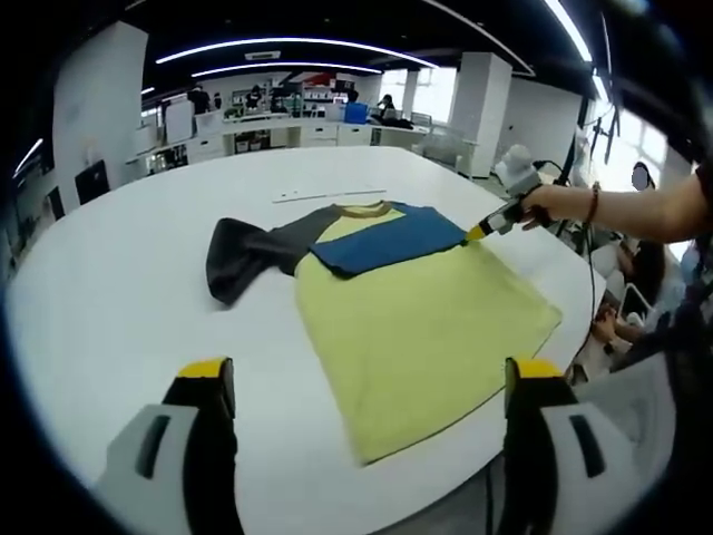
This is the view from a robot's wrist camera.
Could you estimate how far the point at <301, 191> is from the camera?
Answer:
55.9 cm
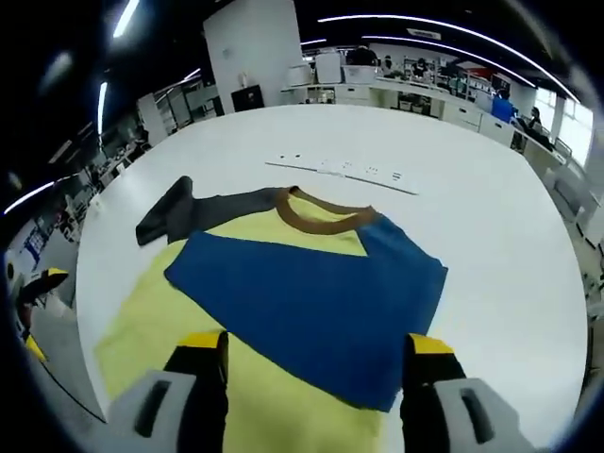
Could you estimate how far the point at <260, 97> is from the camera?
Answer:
194.7 cm
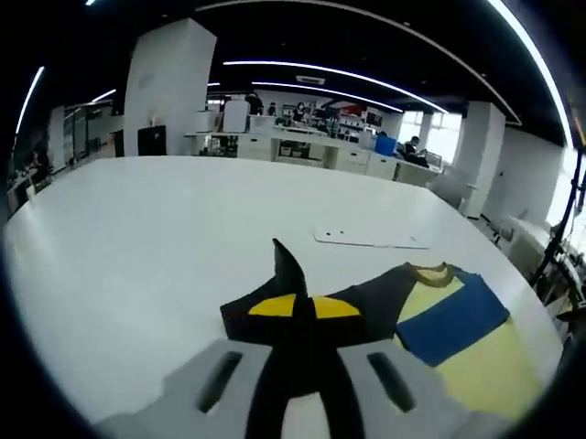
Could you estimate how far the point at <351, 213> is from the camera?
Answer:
51.3 cm
